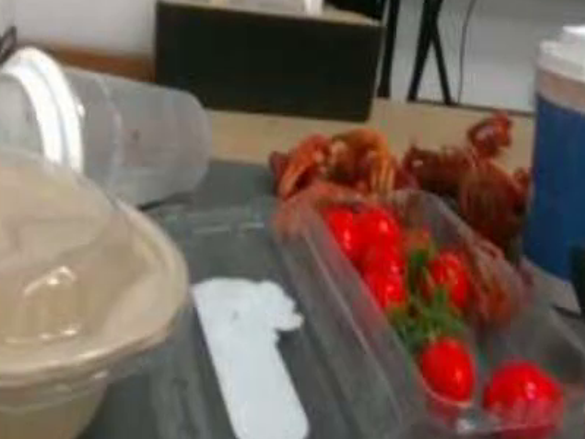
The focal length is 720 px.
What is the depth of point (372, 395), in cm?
31.8
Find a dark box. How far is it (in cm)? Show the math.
Pixel: (243, 59)
Edges: (156, 49), (376, 67)
Apparent size = sqrt((376 - 156)**2 + (67 - 49)**2) = 221 px
Real size ~ 21.9 cm
Distance from the camera = focal length * real size / apparent size = 720 * 21.9 / 221 = 71.3 cm
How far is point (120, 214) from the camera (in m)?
0.306
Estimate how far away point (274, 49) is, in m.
0.697
